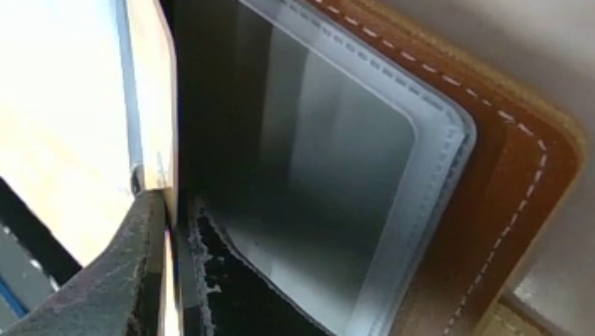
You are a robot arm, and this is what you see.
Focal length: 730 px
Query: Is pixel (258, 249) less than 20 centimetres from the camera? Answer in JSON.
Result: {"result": true}
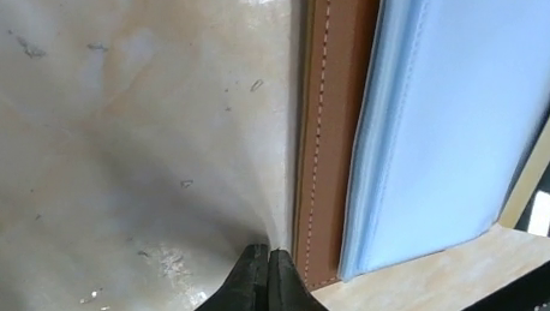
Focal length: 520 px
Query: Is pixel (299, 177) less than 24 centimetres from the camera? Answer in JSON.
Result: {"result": true}
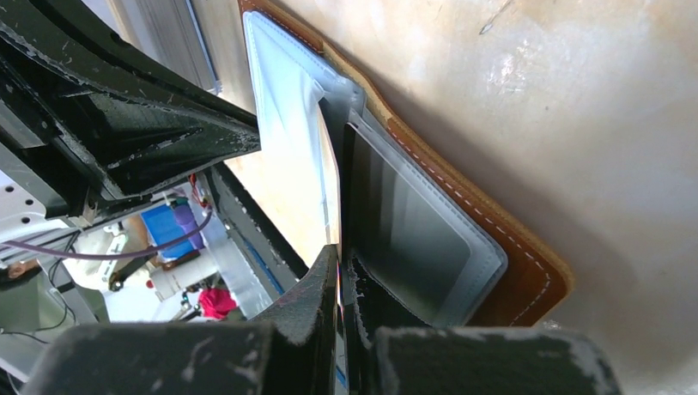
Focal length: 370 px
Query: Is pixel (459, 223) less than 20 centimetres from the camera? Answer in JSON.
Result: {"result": true}
